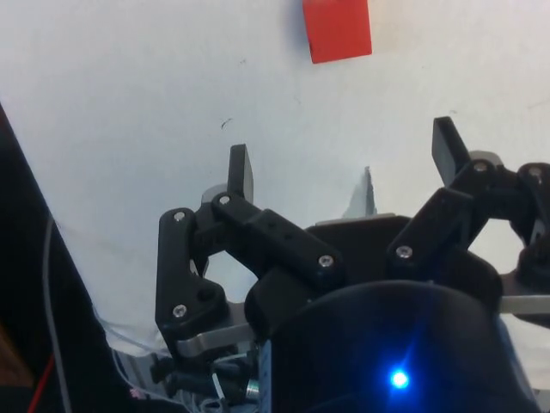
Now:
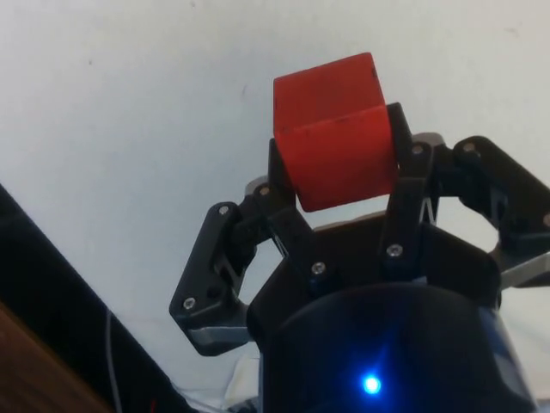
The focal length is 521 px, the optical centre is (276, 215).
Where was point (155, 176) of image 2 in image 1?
[155, 44]
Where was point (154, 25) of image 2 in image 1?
out of view
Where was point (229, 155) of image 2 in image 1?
[251, 35]
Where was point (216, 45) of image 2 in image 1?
out of view
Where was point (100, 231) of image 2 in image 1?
[67, 103]
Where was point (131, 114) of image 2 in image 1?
out of view
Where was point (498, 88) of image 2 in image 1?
out of view
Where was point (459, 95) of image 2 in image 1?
[515, 16]
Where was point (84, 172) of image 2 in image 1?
[71, 20]
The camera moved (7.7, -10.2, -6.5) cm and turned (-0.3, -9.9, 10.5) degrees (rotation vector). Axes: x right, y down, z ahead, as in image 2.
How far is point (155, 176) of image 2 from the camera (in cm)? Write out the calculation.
Match in image 1: (155, 44)
Lens distortion: small
Corrected for the turn = (155, 44) rotated by (0.3, 9.9, -10.5) degrees = (218, 62)
Parallax in y = 62 − 176 = -114 px
Pixels from centre = 62 − 215 = -153 px
Depth = (focal length × move down − pixels from centre × move ahead) / parallax = (521 × (-10.2) − (-153) × (-6.5)) / (-114) = (-5314.2 − 994.5) / (-114) = -6308.7 / (-114) = 55.3 cm
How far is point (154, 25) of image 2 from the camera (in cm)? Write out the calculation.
Match in image 1: out of view, so can't triangulate
Depth by eye ≈ 44.3 cm
